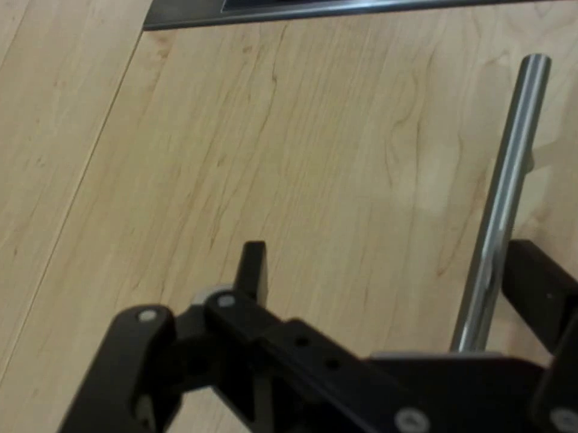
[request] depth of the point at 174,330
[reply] Approximately 10.9 cm.
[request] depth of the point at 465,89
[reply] Approximately 22.9 cm.
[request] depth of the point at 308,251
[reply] Approximately 24.8 cm.
